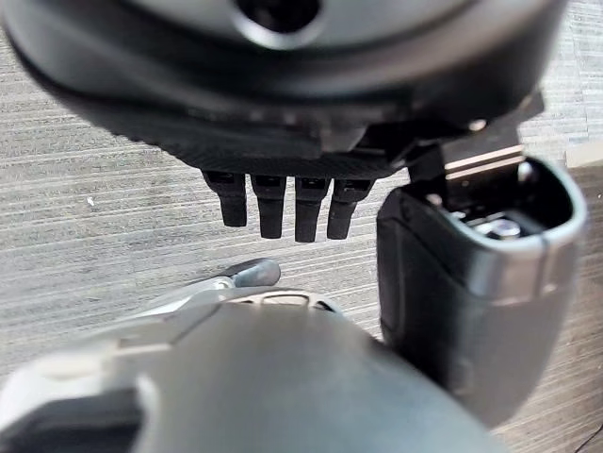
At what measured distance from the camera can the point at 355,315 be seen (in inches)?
25.19

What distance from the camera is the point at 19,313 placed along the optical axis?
522 millimetres

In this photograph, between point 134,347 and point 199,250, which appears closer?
point 134,347

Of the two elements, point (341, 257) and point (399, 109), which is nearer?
point (399, 109)

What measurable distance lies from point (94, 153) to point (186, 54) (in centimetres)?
66.0

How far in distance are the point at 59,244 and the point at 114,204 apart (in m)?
0.122

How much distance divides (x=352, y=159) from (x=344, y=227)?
9.9 centimetres

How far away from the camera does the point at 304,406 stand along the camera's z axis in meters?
0.063

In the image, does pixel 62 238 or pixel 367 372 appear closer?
pixel 367 372

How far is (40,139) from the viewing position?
0.532 meters

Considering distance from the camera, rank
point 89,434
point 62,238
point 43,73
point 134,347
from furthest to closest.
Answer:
point 62,238
point 134,347
point 89,434
point 43,73

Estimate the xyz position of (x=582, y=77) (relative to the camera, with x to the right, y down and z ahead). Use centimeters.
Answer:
(73.0, -43.6, 76.7)

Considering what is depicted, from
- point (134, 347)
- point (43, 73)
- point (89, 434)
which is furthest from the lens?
point (134, 347)

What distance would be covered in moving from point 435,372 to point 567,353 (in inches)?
39.01

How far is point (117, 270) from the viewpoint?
55.3cm

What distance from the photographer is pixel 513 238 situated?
5.0 cm

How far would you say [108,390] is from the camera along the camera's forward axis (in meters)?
0.078

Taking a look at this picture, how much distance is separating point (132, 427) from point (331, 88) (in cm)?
8.6

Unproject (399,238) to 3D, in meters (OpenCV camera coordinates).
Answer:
(0.019, 0.000, 0.065)

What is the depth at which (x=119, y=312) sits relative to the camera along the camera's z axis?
0.552m

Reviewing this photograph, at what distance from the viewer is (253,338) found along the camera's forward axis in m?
0.090

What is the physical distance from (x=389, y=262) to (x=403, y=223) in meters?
0.012

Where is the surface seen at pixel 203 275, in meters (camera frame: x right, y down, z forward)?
(-0.226, 0.075, 0.579)
